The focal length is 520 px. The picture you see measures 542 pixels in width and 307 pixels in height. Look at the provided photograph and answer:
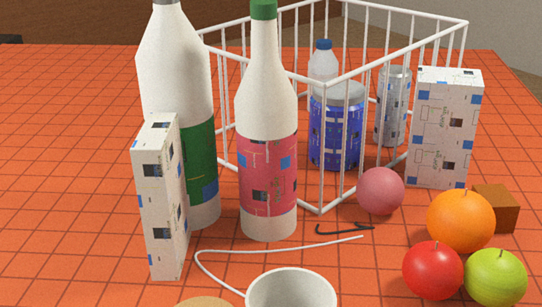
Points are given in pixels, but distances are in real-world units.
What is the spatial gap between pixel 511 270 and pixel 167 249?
374mm

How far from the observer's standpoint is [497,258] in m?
0.555

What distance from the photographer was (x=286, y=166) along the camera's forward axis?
633 millimetres

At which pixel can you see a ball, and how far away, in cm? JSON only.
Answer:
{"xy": [379, 190], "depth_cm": 68.7}

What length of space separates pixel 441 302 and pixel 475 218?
0.107 metres

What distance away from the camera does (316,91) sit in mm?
788

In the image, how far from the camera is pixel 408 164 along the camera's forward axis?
0.772 metres

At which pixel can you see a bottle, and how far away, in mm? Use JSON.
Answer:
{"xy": [185, 94], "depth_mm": 608}

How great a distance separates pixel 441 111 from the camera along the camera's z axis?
0.720 metres

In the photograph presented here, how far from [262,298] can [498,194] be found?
38.2 cm

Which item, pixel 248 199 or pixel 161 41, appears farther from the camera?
pixel 248 199

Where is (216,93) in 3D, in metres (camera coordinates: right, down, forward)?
(-0.117, -0.128, 1.116)

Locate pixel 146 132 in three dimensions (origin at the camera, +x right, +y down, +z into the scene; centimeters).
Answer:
(-13.5, -2.3, 56.6)

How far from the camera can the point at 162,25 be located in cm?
58.7

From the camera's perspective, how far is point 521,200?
752mm

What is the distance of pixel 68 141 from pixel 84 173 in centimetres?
12.8

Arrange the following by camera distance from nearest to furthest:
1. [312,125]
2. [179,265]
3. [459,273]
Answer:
1. [459,273]
2. [179,265]
3. [312,125]

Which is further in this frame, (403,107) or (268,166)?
(403,107)

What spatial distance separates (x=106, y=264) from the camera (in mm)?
647
